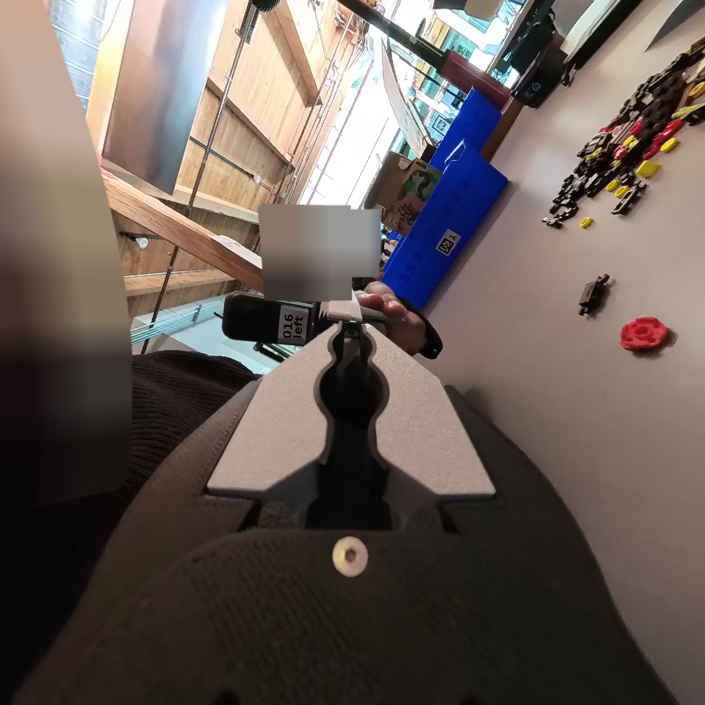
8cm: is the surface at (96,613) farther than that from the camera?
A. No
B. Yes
A.
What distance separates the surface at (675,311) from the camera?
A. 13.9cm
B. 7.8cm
A.
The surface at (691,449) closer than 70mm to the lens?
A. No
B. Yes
A.
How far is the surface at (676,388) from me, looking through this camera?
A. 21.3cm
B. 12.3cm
B.
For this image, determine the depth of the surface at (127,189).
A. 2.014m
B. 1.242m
A.
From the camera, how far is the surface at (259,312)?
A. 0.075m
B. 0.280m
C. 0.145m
B.
